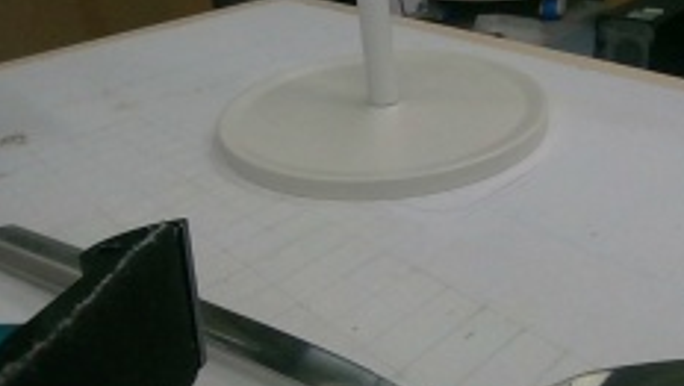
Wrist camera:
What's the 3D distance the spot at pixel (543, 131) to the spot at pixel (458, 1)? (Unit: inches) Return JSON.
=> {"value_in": 108.0}
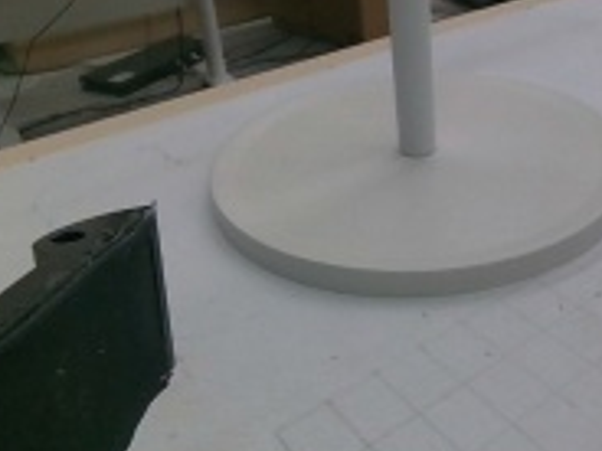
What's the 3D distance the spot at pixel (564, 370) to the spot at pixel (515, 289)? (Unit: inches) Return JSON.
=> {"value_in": 1.8}
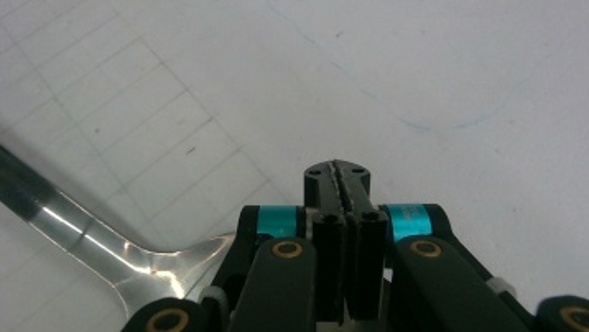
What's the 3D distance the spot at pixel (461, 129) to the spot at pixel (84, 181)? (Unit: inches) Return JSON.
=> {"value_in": 6.4}
